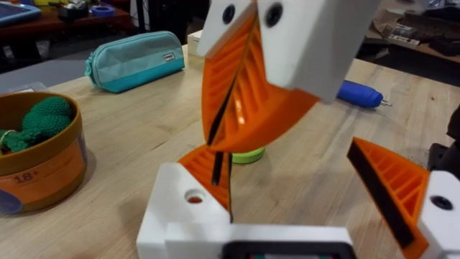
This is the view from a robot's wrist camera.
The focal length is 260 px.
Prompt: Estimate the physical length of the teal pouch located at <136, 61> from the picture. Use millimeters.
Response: 228 millimeters

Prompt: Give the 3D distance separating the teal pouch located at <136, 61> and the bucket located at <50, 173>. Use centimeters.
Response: 34.1 centimeters

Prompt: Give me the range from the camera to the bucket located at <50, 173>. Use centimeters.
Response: 29.5 centimeters

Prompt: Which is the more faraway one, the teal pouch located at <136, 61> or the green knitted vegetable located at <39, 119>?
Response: The teal pouch

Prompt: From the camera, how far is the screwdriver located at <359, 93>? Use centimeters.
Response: 58.2 centimeters

